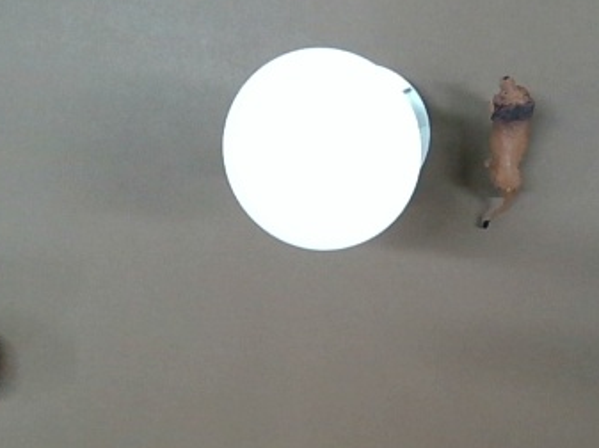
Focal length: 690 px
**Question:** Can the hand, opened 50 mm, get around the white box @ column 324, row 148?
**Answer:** no

